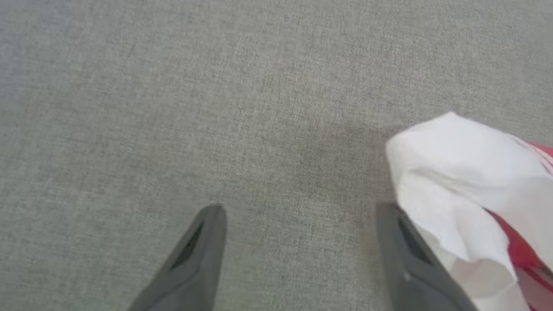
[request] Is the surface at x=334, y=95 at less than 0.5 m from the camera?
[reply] yep
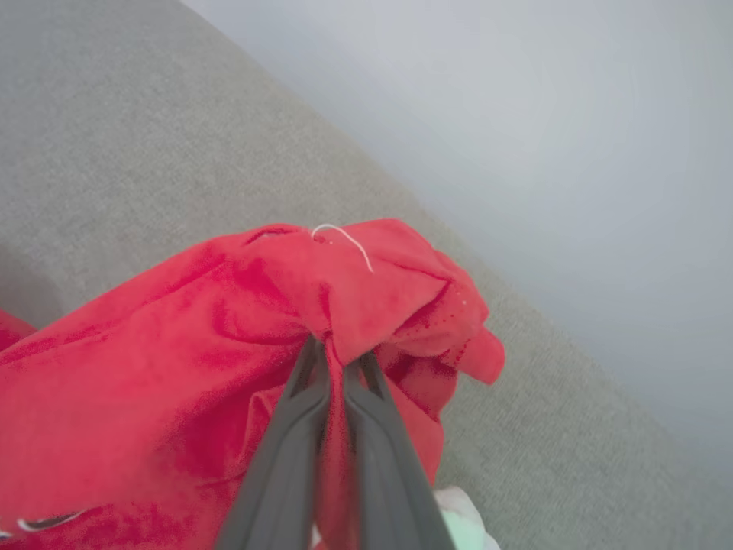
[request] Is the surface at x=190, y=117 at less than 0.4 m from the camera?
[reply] yep
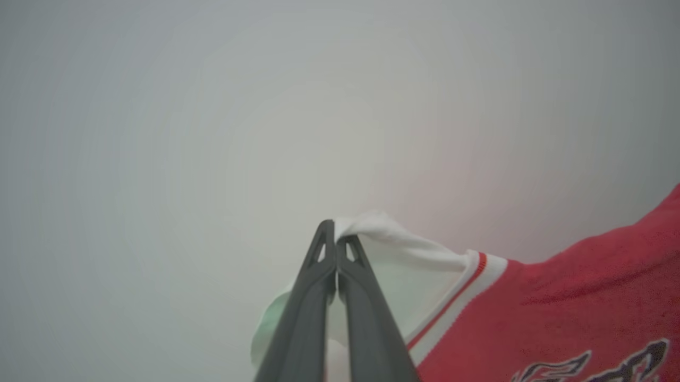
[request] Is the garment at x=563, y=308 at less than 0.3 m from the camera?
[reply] yep
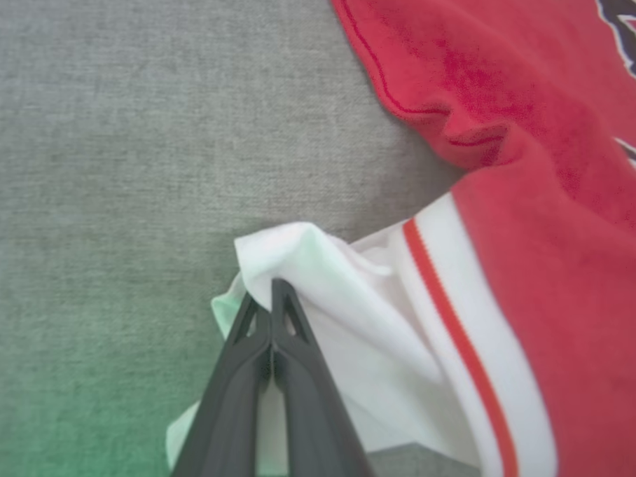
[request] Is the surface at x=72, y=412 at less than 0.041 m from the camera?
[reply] nope
